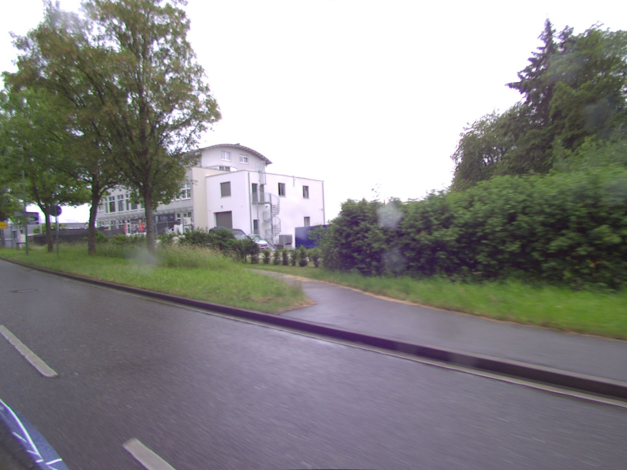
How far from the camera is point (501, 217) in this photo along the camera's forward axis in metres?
9.08

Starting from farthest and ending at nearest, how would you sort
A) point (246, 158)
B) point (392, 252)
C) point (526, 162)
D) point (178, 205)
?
point (246, 158) > point (178, 205) > point (526, 162) > point (392, 252)

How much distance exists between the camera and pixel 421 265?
35.3 ft

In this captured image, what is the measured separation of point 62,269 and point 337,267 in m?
11.9

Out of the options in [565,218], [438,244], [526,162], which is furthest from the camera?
[526,162]

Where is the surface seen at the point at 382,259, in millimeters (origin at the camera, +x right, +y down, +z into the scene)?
(2198, 746, 12358)

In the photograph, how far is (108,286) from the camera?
12450 mm

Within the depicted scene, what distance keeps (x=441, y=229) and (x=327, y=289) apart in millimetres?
3309

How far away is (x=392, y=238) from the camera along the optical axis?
1159 cm

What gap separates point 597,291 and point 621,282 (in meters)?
1.57

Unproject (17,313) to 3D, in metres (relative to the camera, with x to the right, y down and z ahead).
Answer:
(-5.90, 1.54, 8.13)

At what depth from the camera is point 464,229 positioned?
9.65 m

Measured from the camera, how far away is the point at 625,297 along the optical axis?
6.29 metres

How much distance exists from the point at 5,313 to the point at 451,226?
10.3m

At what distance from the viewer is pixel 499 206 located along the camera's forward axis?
30.5ft

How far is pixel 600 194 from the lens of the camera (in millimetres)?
7880

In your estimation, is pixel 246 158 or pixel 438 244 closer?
pixel 438 244

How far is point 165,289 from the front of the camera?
10.1m

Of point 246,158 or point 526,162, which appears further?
point 246,158

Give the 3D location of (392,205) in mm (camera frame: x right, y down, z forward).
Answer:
(2482, -896, 12048)

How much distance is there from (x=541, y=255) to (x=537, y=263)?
0.25 metres

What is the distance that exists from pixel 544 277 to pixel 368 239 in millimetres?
5244

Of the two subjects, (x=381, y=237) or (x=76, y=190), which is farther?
(x=76, y=190)
